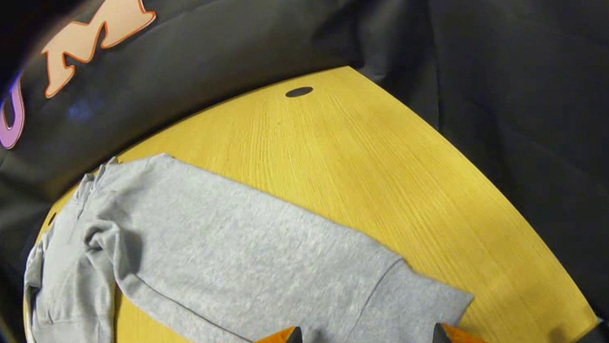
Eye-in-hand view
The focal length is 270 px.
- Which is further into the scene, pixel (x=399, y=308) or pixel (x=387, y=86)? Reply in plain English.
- pixel (x=387, y=86)
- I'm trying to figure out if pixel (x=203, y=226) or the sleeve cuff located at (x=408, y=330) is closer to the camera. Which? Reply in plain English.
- It looks like the sleeve cuff located at (x=408, y=330) is nearer.
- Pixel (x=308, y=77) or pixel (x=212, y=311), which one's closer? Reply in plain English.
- Pixel (x=212, y=311).
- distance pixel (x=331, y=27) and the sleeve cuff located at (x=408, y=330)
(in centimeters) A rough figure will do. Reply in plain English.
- Close to 68 centimetres.
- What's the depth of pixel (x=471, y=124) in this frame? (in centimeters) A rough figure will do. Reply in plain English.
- Looks like 60 centimetres.
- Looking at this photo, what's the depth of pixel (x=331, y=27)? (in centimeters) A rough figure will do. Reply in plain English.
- 56 centimetres from the camera.
